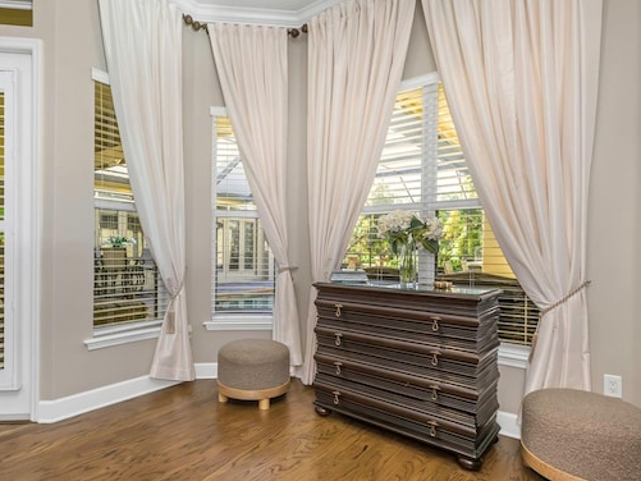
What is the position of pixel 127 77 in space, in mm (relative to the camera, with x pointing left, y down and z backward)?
(1507, -1267, -2849)

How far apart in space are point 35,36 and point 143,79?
2.40 feet

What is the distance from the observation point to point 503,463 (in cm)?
221

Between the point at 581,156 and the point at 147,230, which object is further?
the point at 147,230

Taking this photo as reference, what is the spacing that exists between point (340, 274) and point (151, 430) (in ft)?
5.66

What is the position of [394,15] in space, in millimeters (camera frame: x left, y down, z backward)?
(-544, -1680, -2901)

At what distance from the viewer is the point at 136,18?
2.90 metres

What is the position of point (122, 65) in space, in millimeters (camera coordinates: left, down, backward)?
(1529, -1341, -2815)

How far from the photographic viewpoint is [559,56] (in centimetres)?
230

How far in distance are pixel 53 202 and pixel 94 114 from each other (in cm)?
74

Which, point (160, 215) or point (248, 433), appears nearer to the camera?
point (248, 433)

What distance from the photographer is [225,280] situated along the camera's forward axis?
3570 millimetres

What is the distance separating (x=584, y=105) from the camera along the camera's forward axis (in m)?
2.27

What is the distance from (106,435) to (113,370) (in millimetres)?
626

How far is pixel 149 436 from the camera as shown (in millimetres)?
2349

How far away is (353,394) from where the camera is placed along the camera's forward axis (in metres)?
2.56

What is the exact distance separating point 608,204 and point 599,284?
1.51 ft

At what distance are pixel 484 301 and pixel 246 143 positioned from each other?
2.31 m

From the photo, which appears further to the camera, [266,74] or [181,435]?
[266,74]

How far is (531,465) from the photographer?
1975mm

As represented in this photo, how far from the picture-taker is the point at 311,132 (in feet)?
10.9
